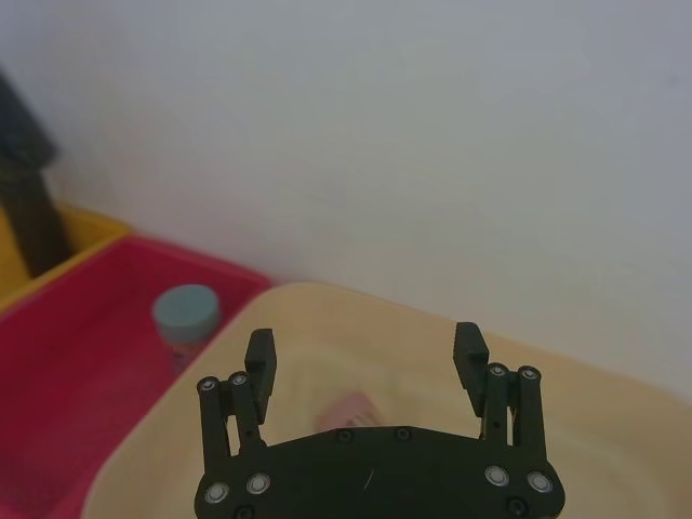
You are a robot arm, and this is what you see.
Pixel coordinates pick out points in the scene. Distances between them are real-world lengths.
The segment joining pixel (x=36, y=63) and pixel (x=466, y=497) has a length of 48.3 cm.
Pixel (x=321, y=310) is at a depth of 38.2 cm.
In the depth comparison of pixel (x=465, y=241) and pixel (x=8, y=218), the closer one is pixel (x=465, y=241).
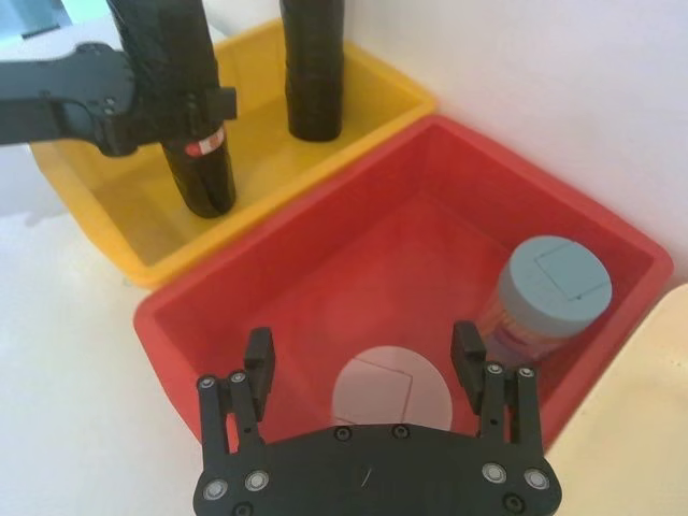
The segment joining pixel (x=122, y=109) and pixel (x=310, y=205) has a length of 10.9 cm.
Pixel (x=122, y=109) is at a depth of 21.1 cm.
